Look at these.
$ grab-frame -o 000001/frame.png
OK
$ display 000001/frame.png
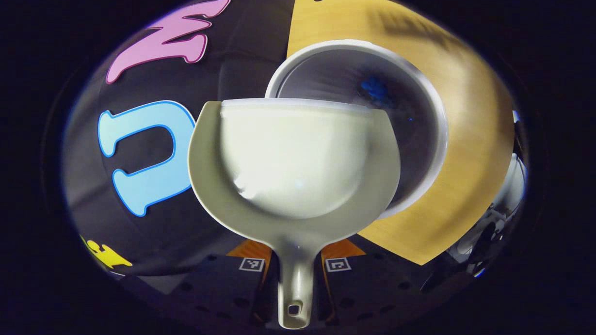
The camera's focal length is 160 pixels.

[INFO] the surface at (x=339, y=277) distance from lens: 57 mm
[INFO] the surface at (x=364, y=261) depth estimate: 69 mm
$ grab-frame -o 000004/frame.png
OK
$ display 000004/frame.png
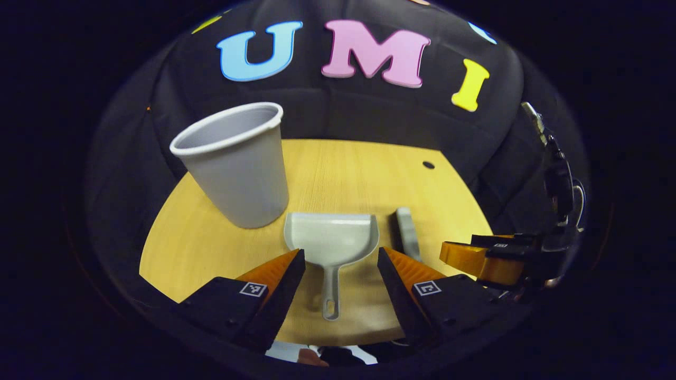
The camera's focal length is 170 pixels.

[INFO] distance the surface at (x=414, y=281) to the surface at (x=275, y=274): 91 mm
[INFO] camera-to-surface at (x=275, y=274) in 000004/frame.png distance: 97 mm
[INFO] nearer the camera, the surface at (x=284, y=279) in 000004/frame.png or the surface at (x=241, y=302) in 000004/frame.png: The surface at (x=241, y=302) in 000004/frame.png
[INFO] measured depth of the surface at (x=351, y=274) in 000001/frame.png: 58 mm
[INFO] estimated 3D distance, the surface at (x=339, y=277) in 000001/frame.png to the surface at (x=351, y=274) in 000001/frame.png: 7 mm
